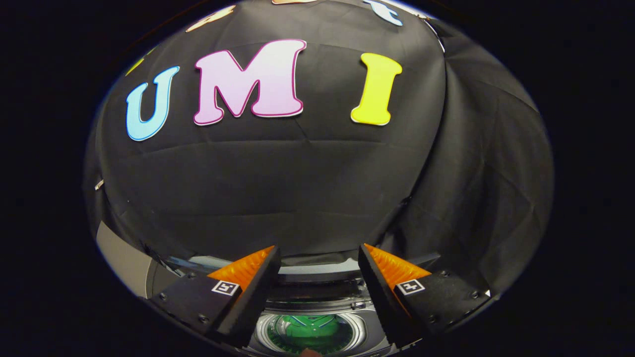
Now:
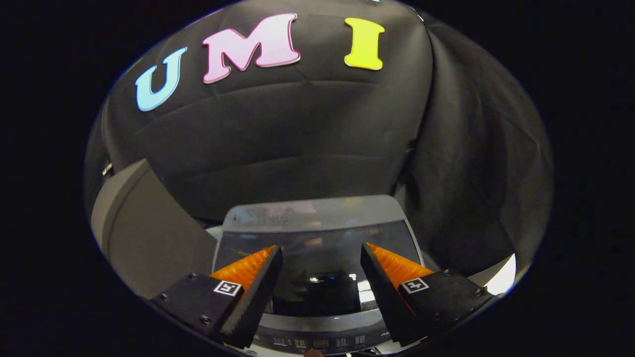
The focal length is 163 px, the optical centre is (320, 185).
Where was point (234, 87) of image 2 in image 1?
[227, 137]
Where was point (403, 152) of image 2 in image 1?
[395, 207]
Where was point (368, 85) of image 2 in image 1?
[371, 144]
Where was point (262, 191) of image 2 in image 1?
[253, 239]
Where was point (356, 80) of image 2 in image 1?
[360, 138]
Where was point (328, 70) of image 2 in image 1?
[331, 127]
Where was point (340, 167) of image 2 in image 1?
[332, 223]
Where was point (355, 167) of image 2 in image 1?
[347, 222]
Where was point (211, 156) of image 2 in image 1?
[203, 203]
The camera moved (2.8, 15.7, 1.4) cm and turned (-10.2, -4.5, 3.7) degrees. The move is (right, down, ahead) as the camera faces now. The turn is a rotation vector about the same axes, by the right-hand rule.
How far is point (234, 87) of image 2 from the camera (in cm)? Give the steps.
Same point in image 1: (227, 137)
Lens distortion: too large to triangulate
Depth ≈ 40.2 cm
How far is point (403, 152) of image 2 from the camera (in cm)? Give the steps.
Same point in image 1: (395, 207)
Lens distortion: too large to triangulate
Depth ≈ 72.2 cm
